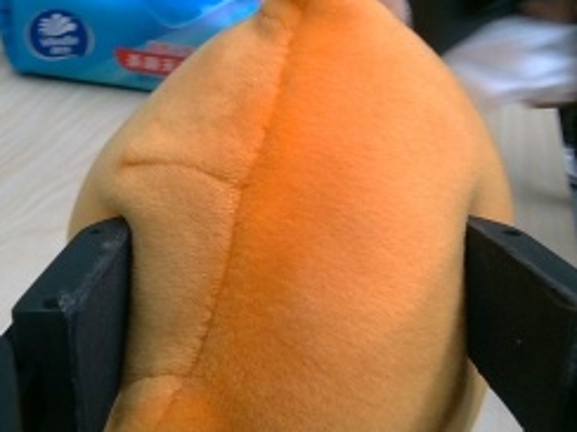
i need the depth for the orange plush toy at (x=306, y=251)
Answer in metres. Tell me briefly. 0.071 m or so.
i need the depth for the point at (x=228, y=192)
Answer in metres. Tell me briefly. 0.076 m or so.
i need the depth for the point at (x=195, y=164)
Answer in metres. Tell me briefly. 0.078 m or so.
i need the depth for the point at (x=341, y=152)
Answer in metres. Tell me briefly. 0.076 m or so.
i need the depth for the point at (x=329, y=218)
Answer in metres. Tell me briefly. 0.073 m or so.
